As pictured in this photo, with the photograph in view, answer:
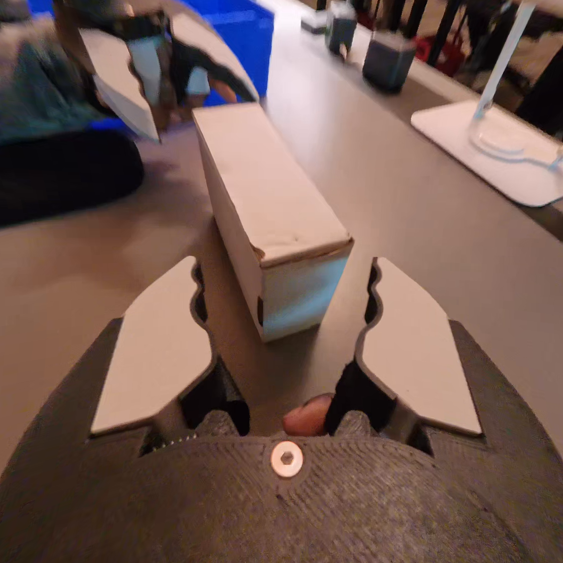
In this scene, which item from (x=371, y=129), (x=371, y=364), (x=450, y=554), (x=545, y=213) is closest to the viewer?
(x=450, y=554)

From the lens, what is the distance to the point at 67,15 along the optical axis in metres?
0.19

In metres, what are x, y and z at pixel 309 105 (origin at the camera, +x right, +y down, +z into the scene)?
(0.046, -0.287, 0.426)

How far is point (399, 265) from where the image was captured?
0.26 m

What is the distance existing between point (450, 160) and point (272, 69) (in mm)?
365

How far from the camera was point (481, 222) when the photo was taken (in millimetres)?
298

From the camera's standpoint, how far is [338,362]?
0.21 meters

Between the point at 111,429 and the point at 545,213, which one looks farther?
the point at 545,213

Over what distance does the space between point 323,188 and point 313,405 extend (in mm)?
239

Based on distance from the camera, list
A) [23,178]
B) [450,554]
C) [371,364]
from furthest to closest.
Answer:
[23,178]
[371,364]
[450,554]

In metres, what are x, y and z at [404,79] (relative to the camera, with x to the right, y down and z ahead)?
(0.217, -0.359, 0.460)

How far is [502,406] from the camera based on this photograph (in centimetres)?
6.3

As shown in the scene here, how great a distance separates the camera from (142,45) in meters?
0.22

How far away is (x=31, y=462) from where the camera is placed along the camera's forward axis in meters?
0.06

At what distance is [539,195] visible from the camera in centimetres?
32.1

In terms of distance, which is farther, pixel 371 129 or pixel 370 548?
pixel 371 129

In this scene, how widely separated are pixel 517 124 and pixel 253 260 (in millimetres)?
526

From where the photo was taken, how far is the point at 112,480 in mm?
48

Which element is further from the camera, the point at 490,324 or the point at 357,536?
the point at 490,324

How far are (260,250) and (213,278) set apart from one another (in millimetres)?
126

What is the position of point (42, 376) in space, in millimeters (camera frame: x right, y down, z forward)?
(-171, 67, 198)

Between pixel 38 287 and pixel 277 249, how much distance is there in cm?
23.1

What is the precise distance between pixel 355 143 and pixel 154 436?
0.41 m
